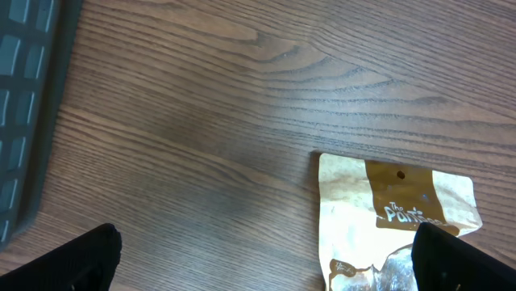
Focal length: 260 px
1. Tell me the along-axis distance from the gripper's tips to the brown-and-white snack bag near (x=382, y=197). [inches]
5.0
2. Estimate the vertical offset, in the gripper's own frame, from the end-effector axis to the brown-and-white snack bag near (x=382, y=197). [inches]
down 3.0
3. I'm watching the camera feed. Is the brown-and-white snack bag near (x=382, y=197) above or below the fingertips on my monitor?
above
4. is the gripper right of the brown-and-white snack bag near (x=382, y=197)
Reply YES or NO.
NO
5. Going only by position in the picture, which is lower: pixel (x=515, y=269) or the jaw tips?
pixel (x=515, y=269)
